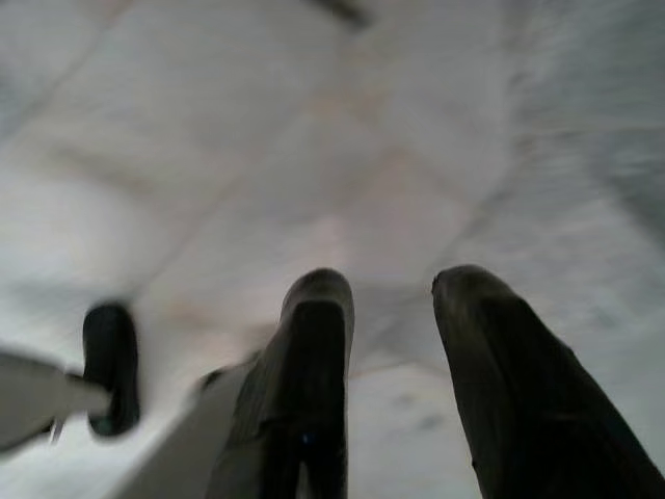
pixel <228, 198> observed depth (metres): 0.653
pixel <520, 247> observed depth (metres): 0.645
pixel <56, 295> observed depth (metres): 0.645
pixel <58, 370> observed depth (metres): 0.456
pixel <161, 245> observed depth (metres): 0.647
pixel <96, 393> observed depth (metres): 0.533
